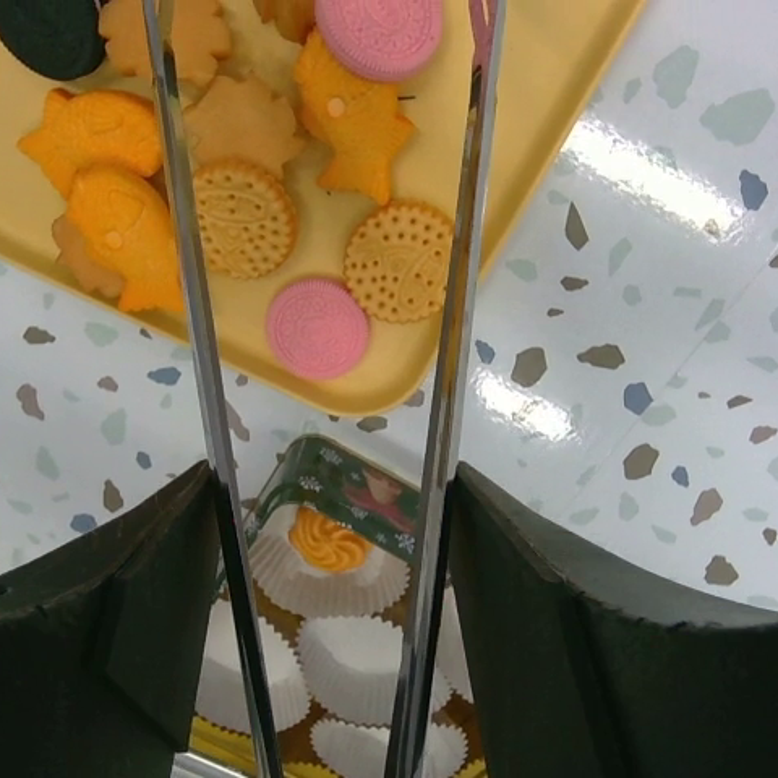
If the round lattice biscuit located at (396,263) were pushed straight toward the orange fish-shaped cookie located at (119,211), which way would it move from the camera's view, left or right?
left

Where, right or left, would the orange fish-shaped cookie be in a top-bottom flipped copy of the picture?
left

